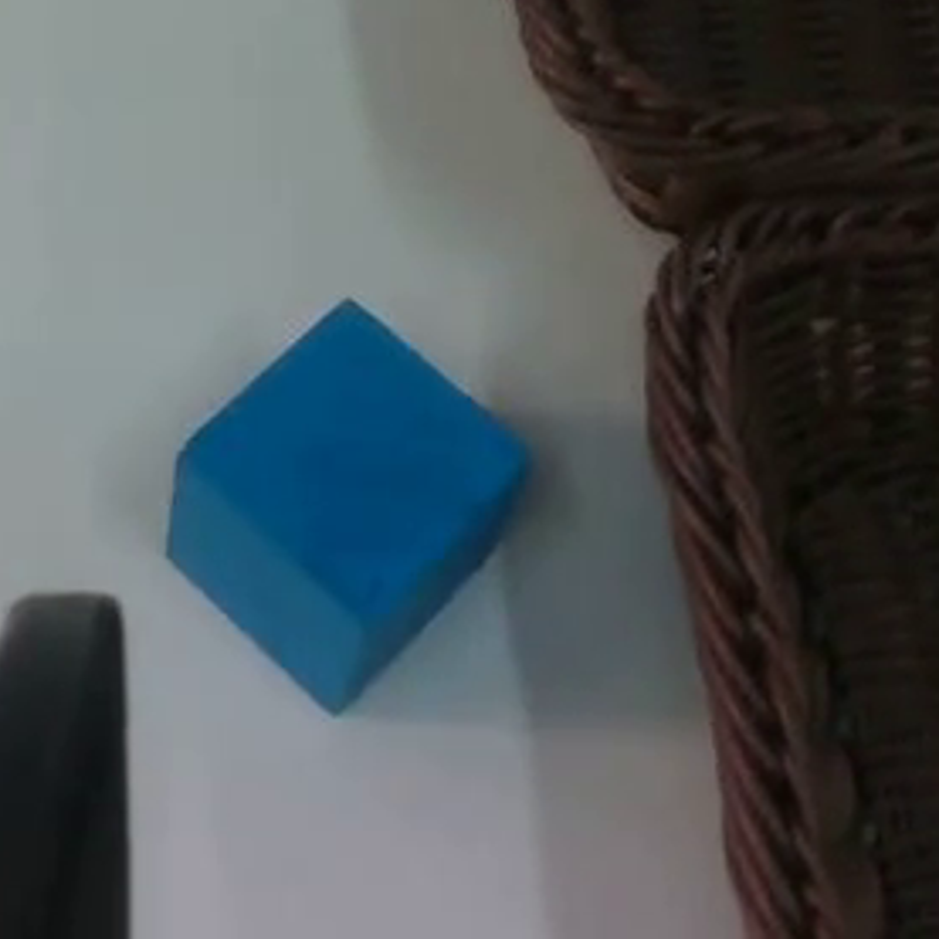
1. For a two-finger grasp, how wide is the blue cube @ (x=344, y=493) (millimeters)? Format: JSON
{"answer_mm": 66}
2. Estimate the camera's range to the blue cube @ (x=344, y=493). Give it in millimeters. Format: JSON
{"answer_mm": 386}
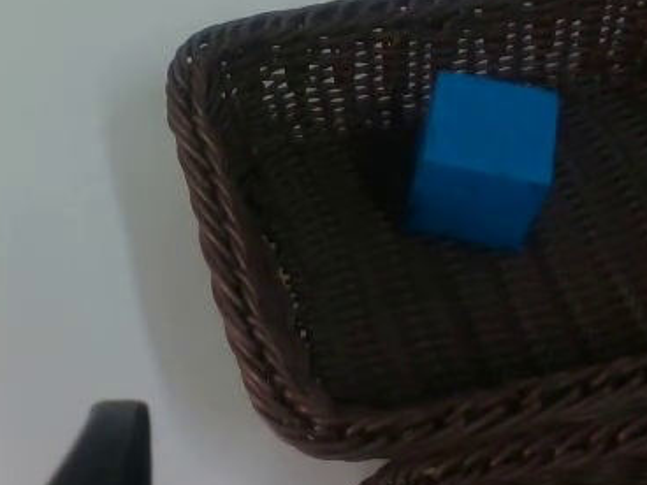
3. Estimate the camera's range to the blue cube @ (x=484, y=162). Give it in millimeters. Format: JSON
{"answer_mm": 424}
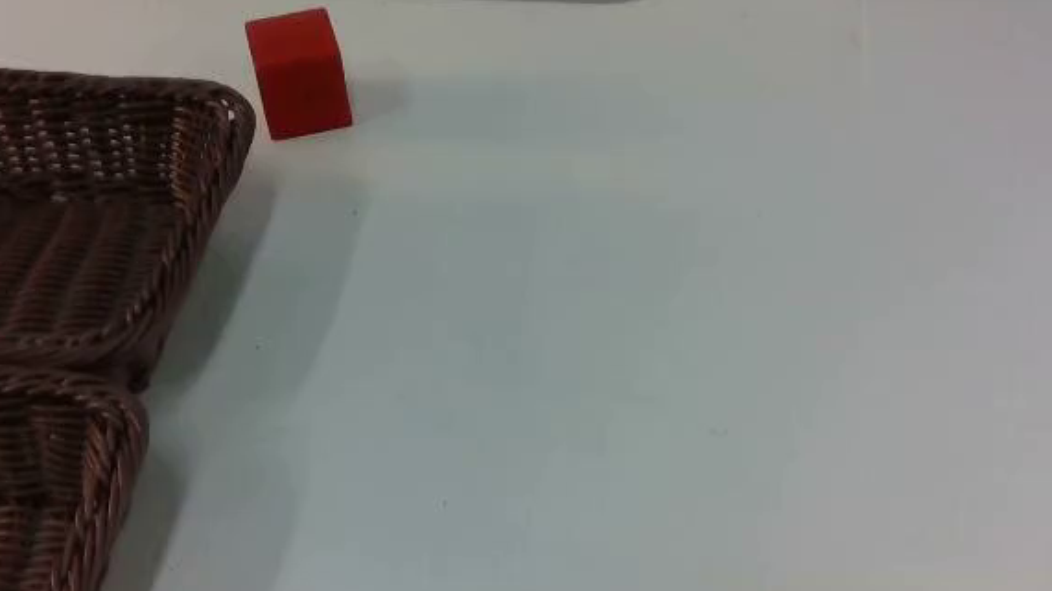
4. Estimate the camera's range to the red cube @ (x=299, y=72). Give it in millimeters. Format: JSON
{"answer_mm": 626}
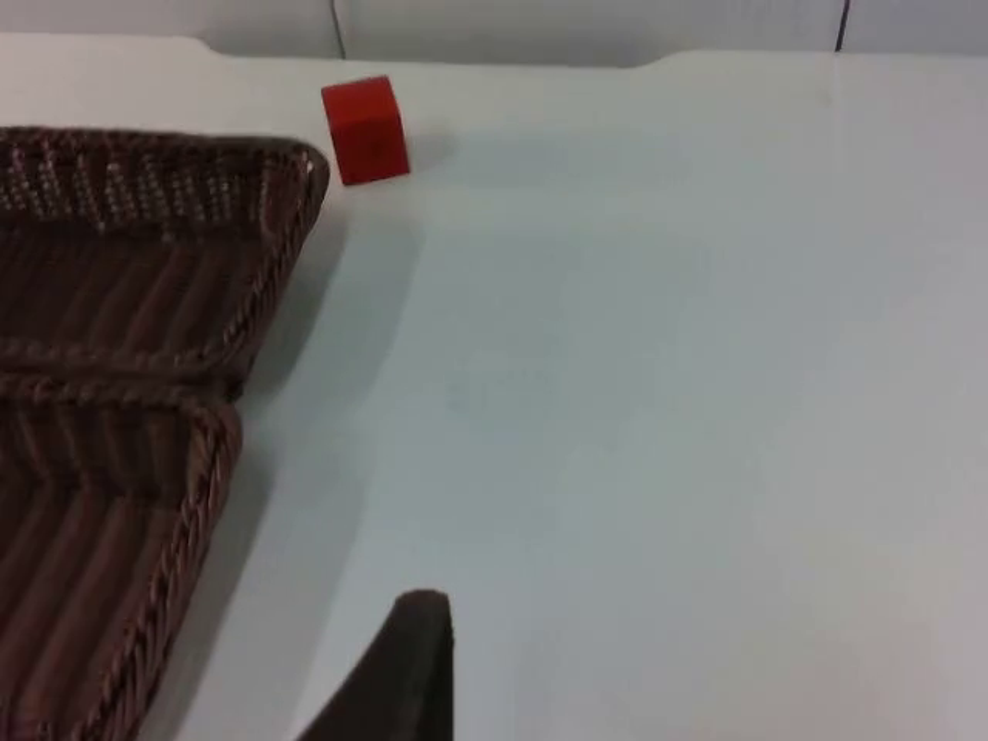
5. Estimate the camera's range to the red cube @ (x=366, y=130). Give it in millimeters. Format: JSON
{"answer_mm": 631}
